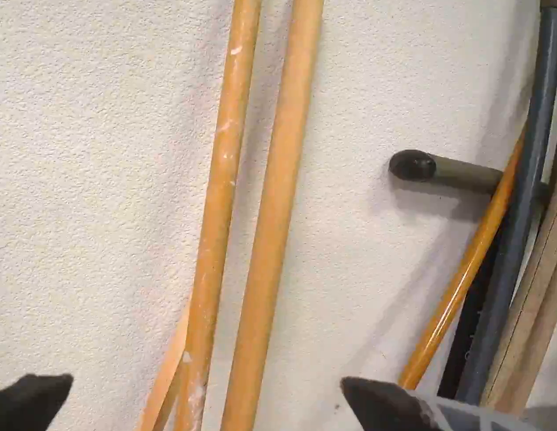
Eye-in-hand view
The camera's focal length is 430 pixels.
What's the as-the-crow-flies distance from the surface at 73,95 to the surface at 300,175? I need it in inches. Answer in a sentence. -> The actual distance between the surface at 73,95 and the surface at 300,175 is close to 9.9 in.
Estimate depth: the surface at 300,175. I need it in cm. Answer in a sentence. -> The distance between the lens and the surface at 300,175 is 49.4 cm.
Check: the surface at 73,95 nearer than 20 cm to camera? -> No
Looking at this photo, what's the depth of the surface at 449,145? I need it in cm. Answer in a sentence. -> In camera coordinates, the surface at 449,145 has a depth of 58.8 cm.
